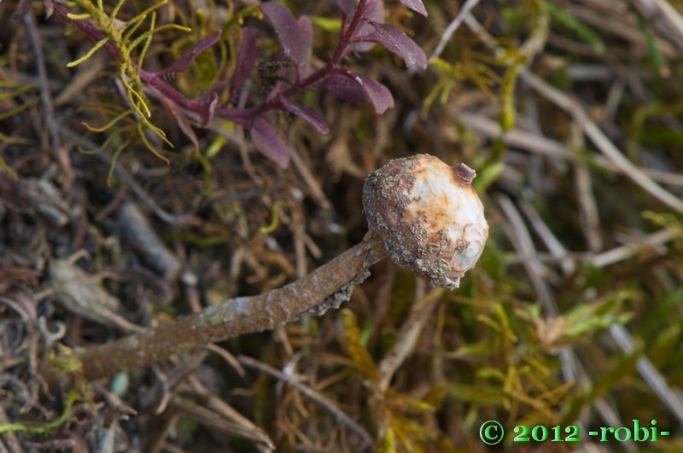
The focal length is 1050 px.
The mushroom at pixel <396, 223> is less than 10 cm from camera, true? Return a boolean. true
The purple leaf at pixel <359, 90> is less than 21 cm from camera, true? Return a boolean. true
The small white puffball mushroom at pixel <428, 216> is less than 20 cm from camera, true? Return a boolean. true
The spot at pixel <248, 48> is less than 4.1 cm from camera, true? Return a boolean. false
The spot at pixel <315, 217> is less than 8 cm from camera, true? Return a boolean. false
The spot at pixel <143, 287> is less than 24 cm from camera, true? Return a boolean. true
